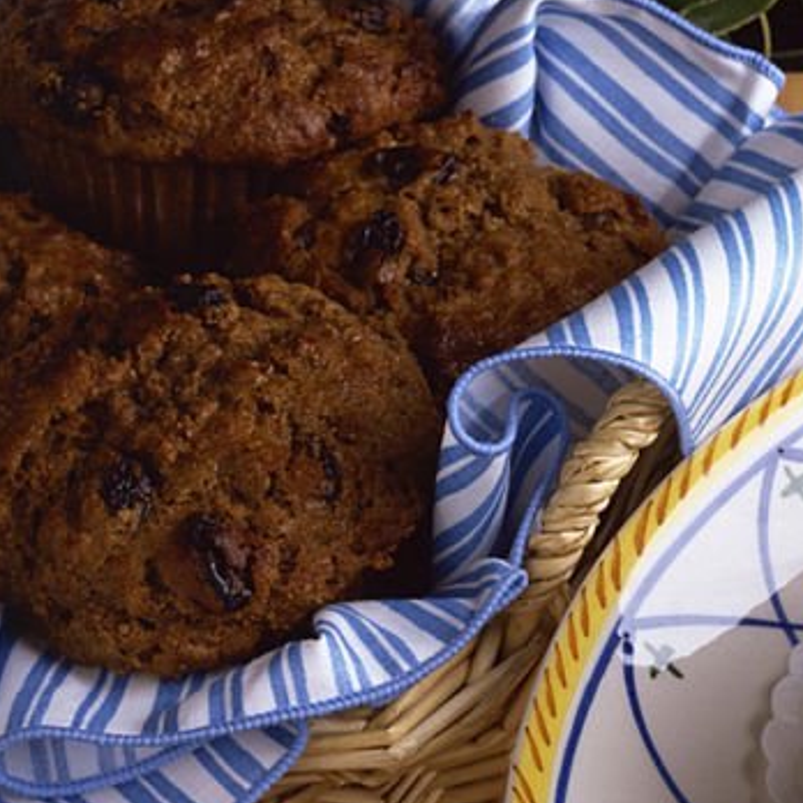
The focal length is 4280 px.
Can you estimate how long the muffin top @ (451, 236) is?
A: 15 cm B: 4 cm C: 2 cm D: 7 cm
D
